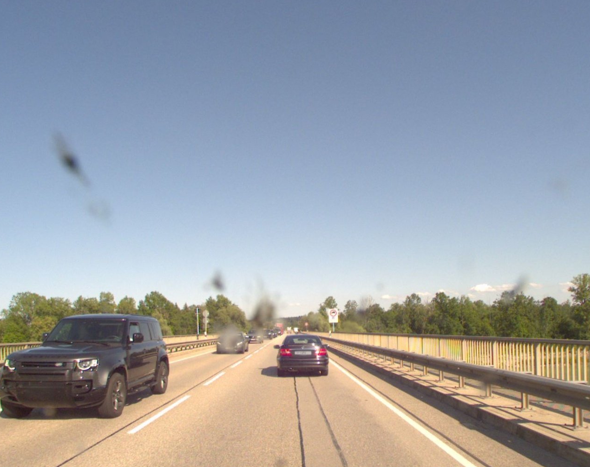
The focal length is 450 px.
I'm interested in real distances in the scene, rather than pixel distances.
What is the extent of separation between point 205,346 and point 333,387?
27.5m

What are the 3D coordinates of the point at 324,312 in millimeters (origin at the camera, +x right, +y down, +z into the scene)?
(3285, 8650, 49657)

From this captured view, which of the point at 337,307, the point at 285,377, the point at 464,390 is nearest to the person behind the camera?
the point at 464,390

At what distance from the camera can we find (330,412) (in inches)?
308

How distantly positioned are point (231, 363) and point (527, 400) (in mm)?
14070

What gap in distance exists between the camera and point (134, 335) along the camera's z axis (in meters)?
9.31

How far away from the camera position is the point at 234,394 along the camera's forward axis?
33.2 ft

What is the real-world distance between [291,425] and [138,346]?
412 centimetres

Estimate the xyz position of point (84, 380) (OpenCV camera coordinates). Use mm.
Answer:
(-3667, 2481, 7397)

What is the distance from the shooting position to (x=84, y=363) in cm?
748

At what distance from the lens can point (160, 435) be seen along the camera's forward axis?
612 cm

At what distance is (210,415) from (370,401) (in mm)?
3338

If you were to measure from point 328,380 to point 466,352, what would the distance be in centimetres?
392

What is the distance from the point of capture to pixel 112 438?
5.99 meters

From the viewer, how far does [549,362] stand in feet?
27.2

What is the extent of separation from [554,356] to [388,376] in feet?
20.5

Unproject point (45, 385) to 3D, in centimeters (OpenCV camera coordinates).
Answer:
(-424, 251, 719)

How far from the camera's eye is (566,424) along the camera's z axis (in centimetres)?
565

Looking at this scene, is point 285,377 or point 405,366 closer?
point 285,377

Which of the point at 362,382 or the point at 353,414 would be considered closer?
the point at 353,414

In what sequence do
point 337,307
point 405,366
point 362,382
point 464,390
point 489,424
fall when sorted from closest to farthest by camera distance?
point 489,424 < point 464,390 < point 362,382 < point 405,366 < point 337,307

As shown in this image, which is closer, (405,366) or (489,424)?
(489,424)

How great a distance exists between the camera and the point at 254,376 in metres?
14.1
